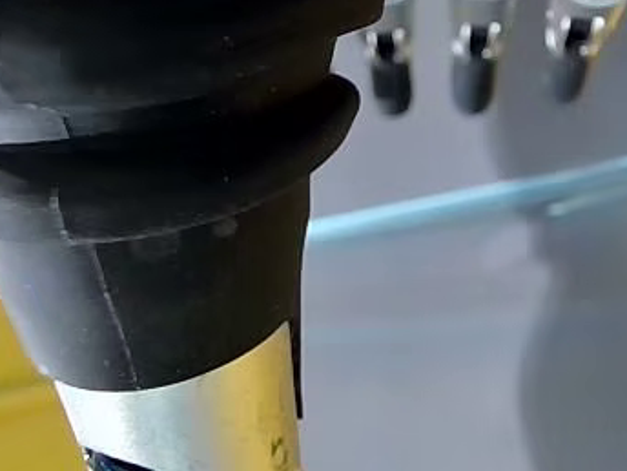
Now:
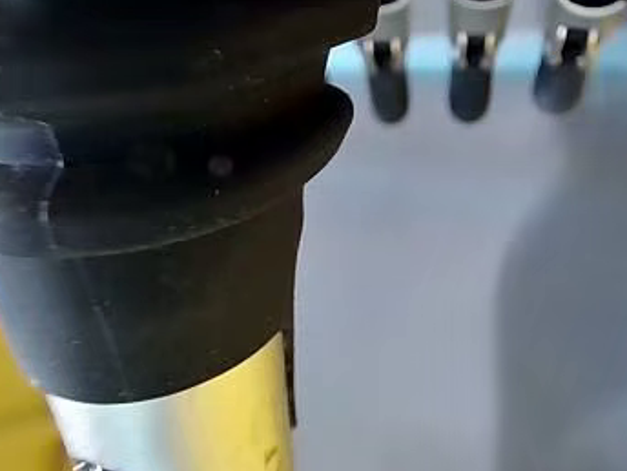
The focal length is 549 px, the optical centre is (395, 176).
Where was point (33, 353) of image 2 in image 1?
on the gripper
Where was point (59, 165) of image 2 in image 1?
on the gripper
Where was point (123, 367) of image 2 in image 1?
on the gripper
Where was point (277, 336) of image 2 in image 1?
on the gripper
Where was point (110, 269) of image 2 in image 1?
on the gripper
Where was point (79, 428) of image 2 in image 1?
on the gripper
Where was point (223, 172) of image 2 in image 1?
on the gripper
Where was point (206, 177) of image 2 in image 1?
on the gripper
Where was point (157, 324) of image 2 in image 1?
on the gripper
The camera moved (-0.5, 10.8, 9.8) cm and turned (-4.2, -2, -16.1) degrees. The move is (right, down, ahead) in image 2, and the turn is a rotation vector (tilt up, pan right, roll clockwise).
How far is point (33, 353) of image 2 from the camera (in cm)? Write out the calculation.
Same point in image 1: it moves with the camera, so can't triangulate
Estimated depth ~ 7.1 cm
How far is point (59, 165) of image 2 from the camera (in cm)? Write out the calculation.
Same point in image 1: it moves with the camera, so can't triangulate
Estimated depth ~ 6.1 cm
